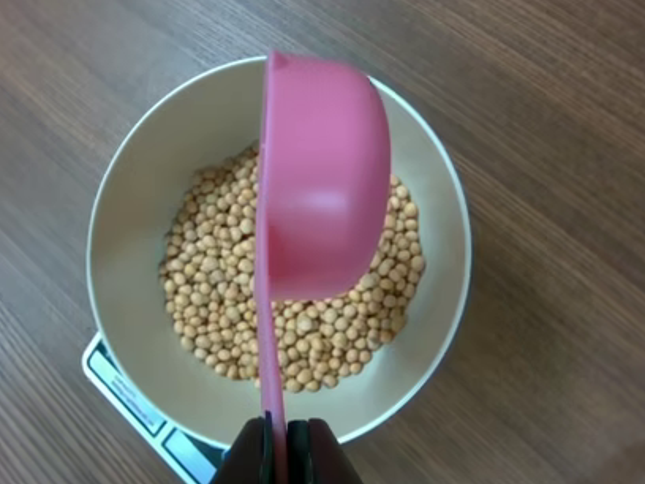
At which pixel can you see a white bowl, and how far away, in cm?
(130, 209), 24.6 cm

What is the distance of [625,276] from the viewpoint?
11.03 inches

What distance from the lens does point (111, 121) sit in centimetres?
35.2

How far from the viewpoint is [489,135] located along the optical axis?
30.2cm

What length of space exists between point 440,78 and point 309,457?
0.278 m

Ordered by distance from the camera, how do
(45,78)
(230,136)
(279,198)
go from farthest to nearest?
(45,78), (230,136), (279,198)

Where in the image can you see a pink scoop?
(323, 171)

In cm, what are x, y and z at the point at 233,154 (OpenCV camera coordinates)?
(-4.8, -4.7, 27.5)

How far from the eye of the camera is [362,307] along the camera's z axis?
9.90 inches

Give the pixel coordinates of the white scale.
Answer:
(132, 391)

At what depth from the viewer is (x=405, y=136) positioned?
8.75 inches

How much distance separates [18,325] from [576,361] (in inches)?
14.14

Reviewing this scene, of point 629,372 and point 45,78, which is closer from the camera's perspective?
point 629,372

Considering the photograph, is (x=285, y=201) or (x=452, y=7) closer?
(x=285, y=201)

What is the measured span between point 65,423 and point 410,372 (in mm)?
254

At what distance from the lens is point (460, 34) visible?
31.1 cm

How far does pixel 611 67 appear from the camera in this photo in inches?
11.54

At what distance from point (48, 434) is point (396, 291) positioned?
0.262 m

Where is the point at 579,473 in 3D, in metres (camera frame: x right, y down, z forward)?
(0.135, 0.122, 0.273)

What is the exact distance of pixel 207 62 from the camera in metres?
0.343
